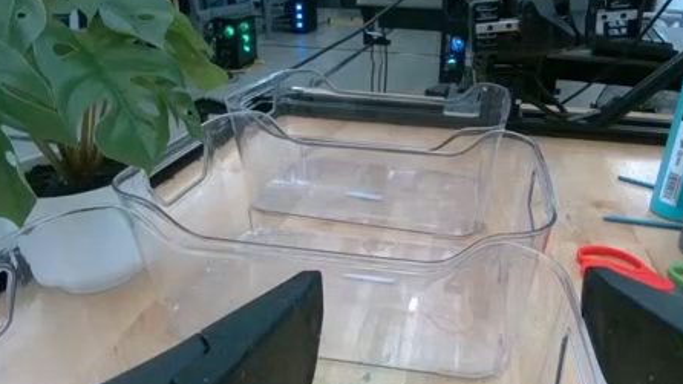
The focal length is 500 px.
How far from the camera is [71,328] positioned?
1.159 ft

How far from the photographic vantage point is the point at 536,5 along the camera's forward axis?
48.3 centimetres

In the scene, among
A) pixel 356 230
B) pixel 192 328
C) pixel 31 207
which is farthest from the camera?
pixel 356 230

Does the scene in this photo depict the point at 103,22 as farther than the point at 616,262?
No

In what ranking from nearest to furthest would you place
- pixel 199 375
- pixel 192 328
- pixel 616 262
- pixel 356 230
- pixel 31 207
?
pixel 199 375, pixel 31 207, pixel 192 328, pixel 616 262, pixel 356 230

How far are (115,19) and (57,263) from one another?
0.17m

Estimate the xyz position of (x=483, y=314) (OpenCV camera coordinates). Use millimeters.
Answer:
(84, 72, 283)

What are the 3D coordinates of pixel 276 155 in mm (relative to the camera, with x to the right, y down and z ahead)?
(-59, -34, 475)

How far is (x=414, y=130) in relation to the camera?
73.2 cm

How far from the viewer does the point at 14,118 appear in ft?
0.85

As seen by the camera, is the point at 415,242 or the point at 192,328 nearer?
the point at 192,328

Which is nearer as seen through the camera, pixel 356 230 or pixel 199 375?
pixel 199 375

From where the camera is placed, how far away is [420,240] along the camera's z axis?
44.5 cm

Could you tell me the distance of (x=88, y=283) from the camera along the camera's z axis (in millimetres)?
376

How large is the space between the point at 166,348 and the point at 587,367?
0.885 feet

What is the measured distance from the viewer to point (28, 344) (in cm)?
34.1

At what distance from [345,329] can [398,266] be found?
0.08 meters

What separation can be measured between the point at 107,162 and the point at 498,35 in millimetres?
393

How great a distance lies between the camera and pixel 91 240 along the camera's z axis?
0.36 metres

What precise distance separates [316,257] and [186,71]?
0.17 meters

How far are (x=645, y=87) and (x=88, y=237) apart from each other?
27.48 inches

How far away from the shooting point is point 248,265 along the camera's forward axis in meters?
0.29

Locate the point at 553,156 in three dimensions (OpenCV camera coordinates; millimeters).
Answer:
(281, -47, 627)
